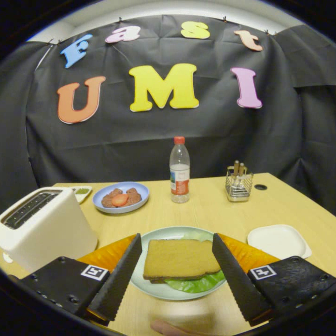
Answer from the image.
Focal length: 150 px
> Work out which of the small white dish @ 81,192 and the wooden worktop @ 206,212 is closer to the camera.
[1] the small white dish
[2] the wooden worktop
2
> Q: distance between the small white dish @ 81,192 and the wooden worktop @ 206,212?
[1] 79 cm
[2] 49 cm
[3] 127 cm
2
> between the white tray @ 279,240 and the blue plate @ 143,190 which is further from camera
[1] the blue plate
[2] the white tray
1
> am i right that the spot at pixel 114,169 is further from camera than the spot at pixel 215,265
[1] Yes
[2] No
1
